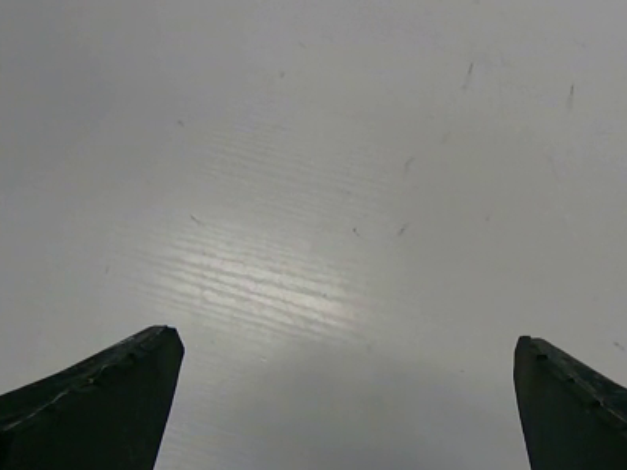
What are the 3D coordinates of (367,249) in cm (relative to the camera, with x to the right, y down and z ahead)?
(3.1, 0.9, 35.3)

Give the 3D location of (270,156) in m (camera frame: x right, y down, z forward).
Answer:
(-0.024, -0.044, 0.363)

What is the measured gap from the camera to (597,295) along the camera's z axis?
1.141 feet

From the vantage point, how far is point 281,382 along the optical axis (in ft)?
1.118

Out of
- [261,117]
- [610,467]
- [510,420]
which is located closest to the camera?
[610,467]

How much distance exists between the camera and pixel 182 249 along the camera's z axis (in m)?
0.354

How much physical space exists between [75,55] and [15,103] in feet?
0.141

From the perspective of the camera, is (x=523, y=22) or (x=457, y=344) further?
(x=523, y=22)

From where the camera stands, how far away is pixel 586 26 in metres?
0.376

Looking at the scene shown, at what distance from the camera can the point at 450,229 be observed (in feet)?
1.165

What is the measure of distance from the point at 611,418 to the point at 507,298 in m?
0.270

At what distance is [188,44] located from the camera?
1.230 ft

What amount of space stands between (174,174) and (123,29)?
0.092 metres

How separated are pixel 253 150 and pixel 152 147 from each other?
5.7 centimetres

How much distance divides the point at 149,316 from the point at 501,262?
0.201 metres

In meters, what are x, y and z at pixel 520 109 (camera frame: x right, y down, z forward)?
(0.124, -0.075, 0.367)

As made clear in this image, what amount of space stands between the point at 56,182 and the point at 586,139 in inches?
12.14

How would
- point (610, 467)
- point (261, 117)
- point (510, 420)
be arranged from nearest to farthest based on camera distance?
point (610, 467) < point (510, 420) < point (261, 117)

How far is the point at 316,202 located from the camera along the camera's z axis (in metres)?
0.358

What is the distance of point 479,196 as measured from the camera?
0.358 m

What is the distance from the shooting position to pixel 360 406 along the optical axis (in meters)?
0.338

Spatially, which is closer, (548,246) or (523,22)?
(548,246)

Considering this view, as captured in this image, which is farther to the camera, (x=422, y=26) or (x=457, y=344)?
(x=422, y=26)
